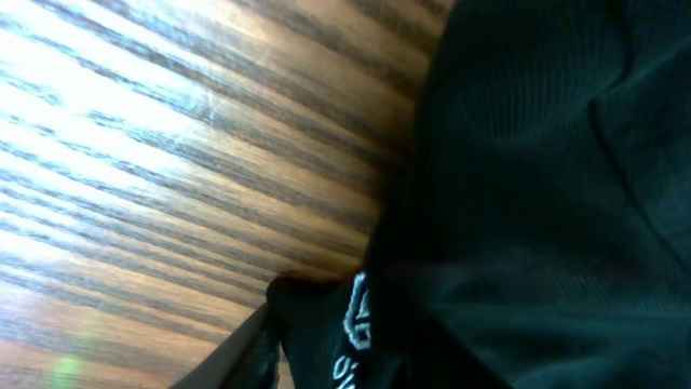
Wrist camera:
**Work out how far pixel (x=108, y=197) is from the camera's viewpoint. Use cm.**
7

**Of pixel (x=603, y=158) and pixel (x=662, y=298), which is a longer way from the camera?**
pixel (x=662, y=298)

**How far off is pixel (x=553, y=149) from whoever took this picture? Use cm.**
7

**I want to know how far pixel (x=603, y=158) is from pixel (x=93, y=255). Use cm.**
12

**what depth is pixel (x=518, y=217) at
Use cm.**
8

